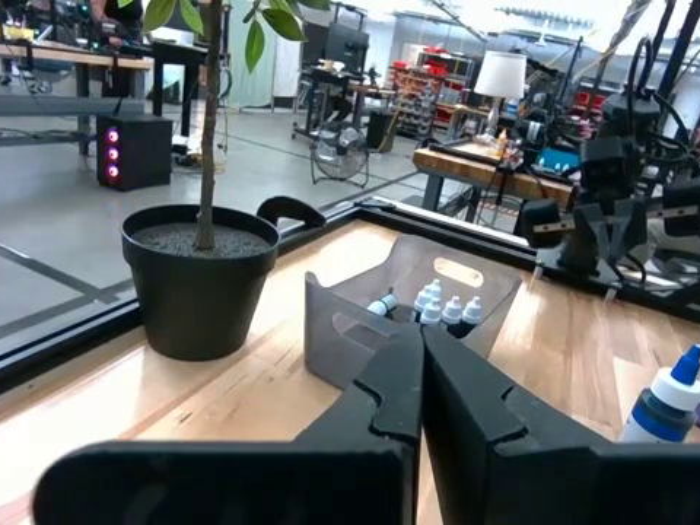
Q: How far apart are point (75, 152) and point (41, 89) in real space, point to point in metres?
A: 0.64
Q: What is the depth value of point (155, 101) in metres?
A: 3.33
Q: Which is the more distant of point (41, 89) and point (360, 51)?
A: point (360, 51)
